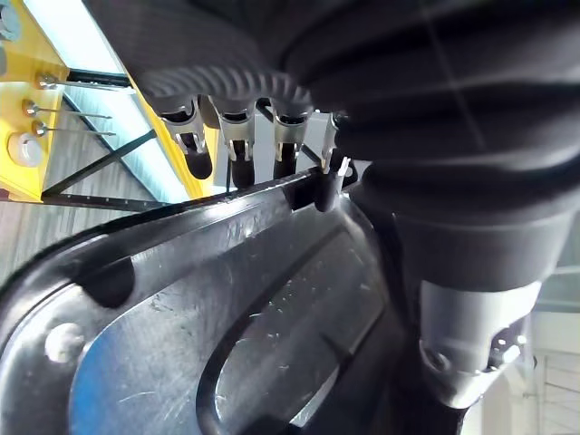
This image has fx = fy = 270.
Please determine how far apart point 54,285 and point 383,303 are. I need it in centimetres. around 18.5 cm
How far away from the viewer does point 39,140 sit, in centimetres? around 74.2 cm
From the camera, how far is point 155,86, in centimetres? around 8.1 cm
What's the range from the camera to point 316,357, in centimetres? around 15.9 cm
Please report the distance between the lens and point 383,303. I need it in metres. around 0.202 m
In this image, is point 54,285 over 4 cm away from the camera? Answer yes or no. yes
